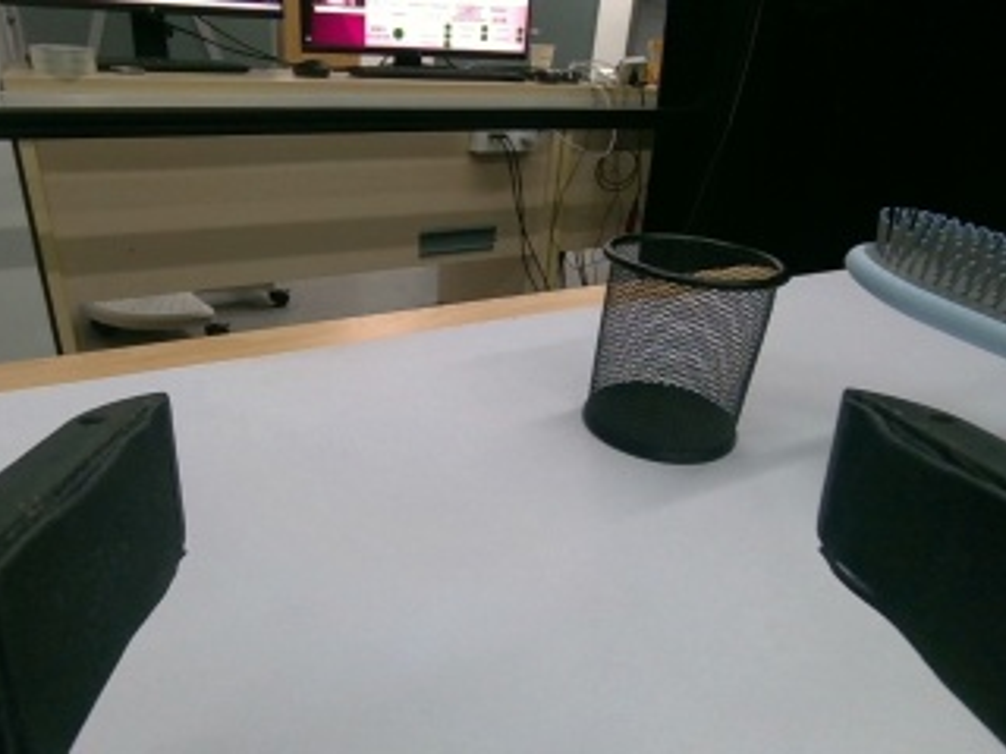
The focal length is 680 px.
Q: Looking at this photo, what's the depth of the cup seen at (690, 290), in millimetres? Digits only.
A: 309
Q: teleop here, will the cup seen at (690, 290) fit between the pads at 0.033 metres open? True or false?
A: False
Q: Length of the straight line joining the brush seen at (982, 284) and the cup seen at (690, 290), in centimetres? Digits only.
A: 13.1
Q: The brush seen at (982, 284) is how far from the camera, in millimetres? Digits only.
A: 305
